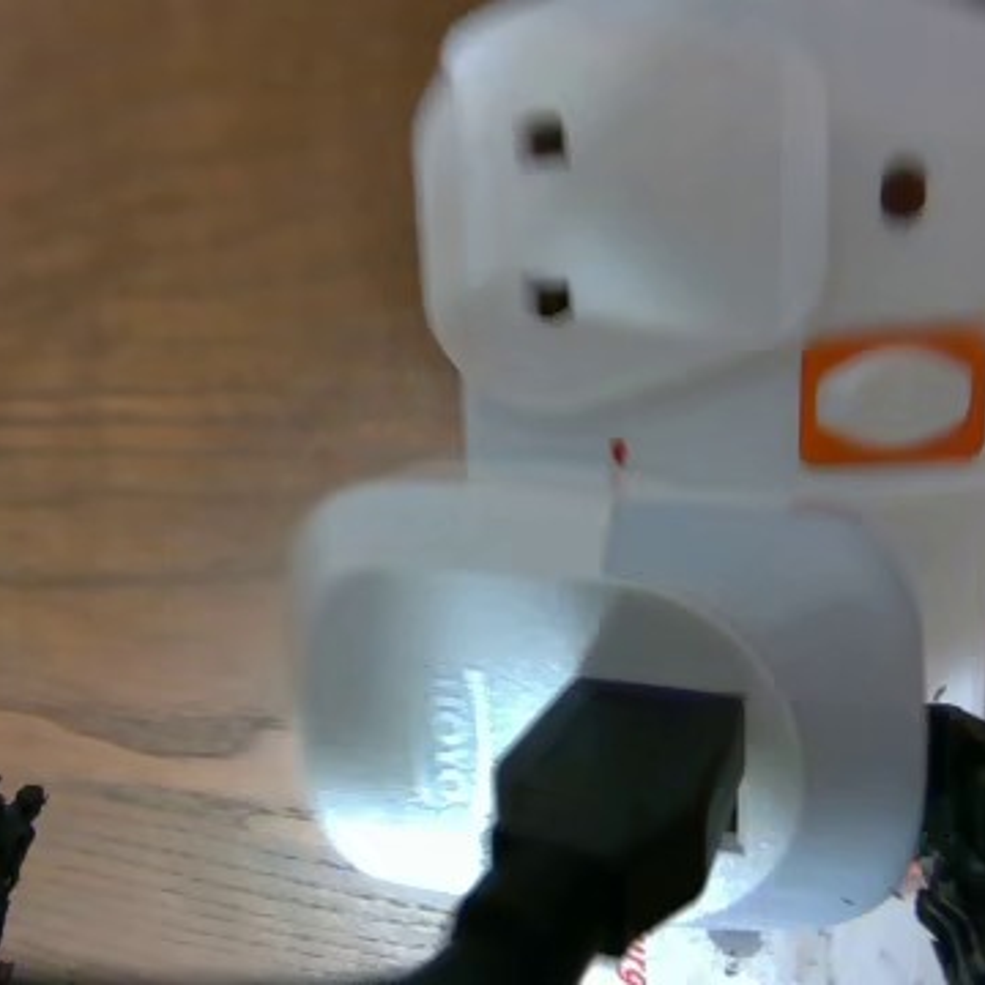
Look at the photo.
- the white adaptor left/right of gripper: Right
- forward gap from the fingertips along the gripper's axis to the white adaptor: 0.04 meters
